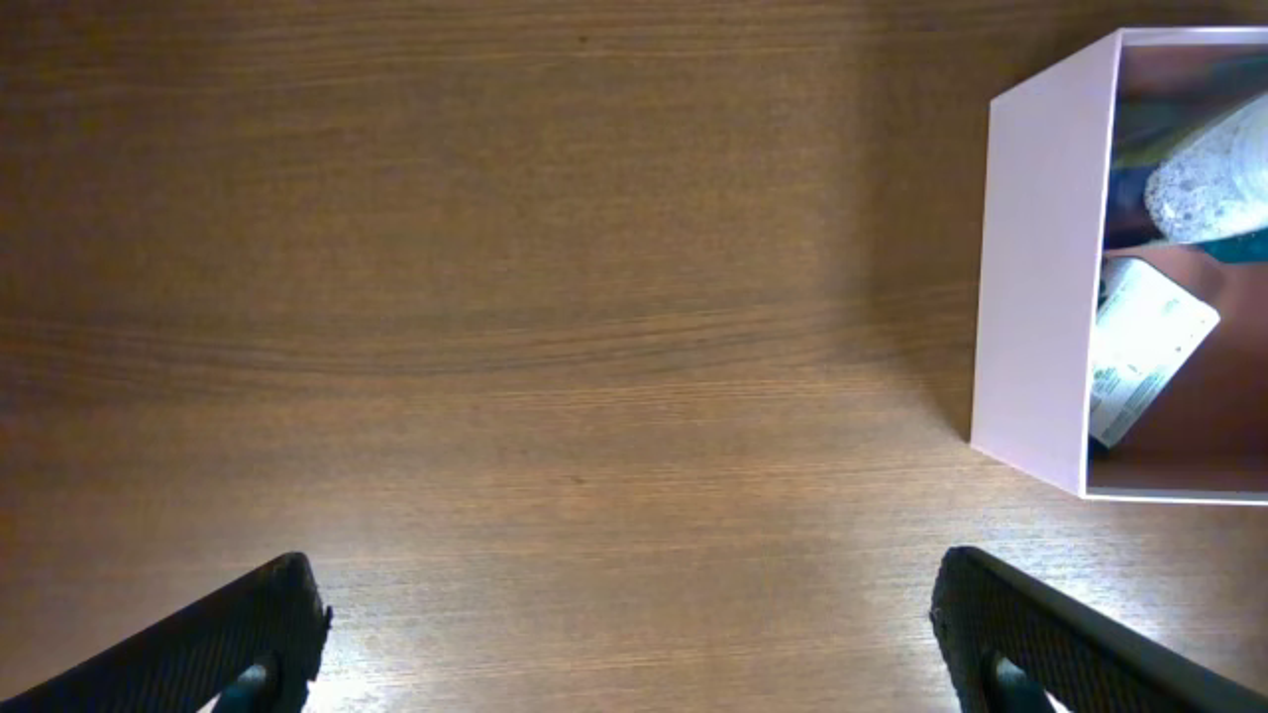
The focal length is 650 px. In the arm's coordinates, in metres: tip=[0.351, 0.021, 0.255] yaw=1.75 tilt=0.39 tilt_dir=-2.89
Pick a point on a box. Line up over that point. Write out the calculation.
Box: at (1191, 456)
Going straight down, the gripper lands at: (649, 387)
Offset right in the picture ≈ 0.296 m
Offset up in the picture ≈ -0.033 m
Picture right, in the arm's axes = (cos(yaw), sin(yaw)) = (cos(1.75), sin(1.75)) = (-0.178, 0.984)
Picture up, in the arm's axes = (-sin(yaw), cos(yaw)) = (-0.984, -0.178)
Move = offset right * picture right + offset up * picture up = 0.296 * (-0.178, 0.984) + (-0.033) * (-0.984, -0.178) = (-0.020, 0.297) m
Target = tip + move = (0.351, 0.021) + (-0.020, 0.297) = (0.331, 0.318) m
Length of the move = sqrt((-0.020)^2 + 0.297^2) = 0.298 m
Lined up before the move (within 0.02 m)? 0.298 >= 0.02, so no
